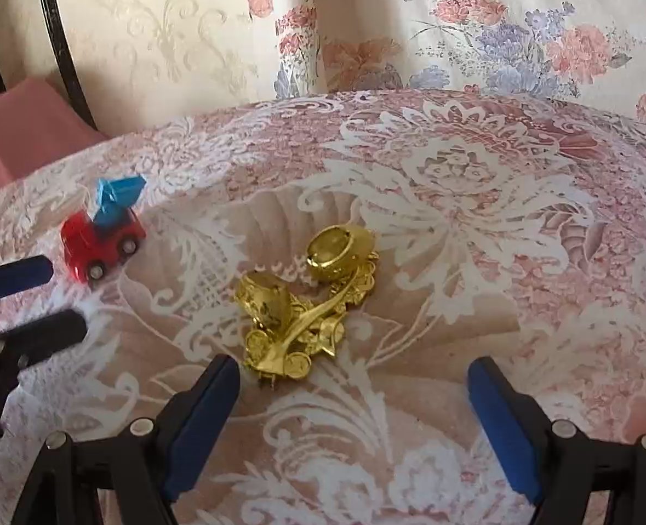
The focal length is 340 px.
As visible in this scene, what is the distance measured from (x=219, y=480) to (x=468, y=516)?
8.6 cm

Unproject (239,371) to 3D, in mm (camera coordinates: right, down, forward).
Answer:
(-31, 39, 115)

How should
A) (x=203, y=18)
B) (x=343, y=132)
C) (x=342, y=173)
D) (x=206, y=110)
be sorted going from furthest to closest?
1. (x=206, y=110)
2. (x=203, y=18)
3. (x=343, y=132)
4. (x=342, y=173)

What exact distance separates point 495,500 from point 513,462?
3.0 centimetres

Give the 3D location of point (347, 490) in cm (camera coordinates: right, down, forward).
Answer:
(0.6, 7.4, 9.2)

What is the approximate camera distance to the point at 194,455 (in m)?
0.075

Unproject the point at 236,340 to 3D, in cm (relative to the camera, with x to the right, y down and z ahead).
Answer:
(-3.6, 3.2, 13.4)

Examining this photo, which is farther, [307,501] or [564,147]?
[564,147]

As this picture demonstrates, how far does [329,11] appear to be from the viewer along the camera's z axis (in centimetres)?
38.1

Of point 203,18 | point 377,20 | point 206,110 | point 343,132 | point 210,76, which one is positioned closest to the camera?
point 343,132

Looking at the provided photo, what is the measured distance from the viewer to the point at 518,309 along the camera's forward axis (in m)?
0.123

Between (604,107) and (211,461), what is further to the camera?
(604,107)

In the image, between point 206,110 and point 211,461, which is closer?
point 211,461

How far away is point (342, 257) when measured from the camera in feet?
0.449

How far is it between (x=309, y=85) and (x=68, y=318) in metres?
0.370

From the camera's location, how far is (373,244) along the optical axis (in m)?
0.144

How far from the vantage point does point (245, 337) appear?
13.5 centimetres

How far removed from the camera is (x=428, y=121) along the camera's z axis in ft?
0.759

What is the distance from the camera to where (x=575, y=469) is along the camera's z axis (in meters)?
0.048

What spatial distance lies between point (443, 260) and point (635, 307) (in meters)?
0.104

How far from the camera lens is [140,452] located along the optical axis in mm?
62

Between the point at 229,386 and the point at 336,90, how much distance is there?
443mm

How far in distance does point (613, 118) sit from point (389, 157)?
0.289 m
